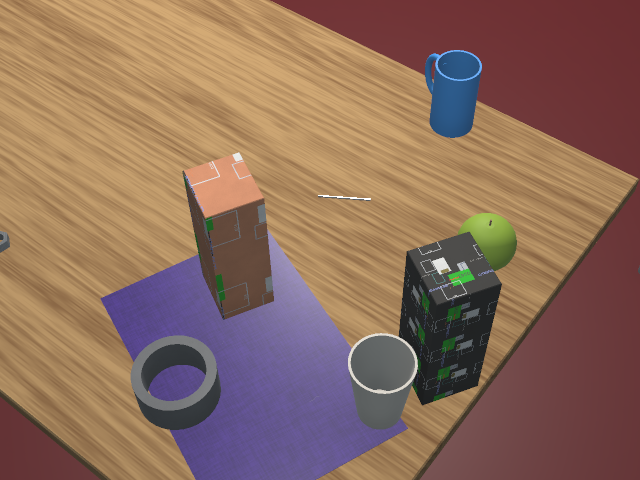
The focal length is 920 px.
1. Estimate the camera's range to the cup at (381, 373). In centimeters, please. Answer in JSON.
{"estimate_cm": 108}
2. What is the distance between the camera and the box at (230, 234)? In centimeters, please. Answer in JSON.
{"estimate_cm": 105}
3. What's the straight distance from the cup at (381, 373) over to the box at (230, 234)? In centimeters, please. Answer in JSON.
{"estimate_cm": 24}
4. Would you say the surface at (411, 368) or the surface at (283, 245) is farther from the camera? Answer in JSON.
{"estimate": "surface at (283, 245)"}
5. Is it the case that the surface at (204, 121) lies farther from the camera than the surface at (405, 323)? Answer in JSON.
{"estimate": true}
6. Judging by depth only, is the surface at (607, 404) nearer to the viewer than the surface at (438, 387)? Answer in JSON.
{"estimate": false}
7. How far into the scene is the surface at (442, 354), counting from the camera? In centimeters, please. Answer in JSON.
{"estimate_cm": 102}
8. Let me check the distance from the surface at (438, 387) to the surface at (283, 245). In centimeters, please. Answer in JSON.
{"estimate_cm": 30}
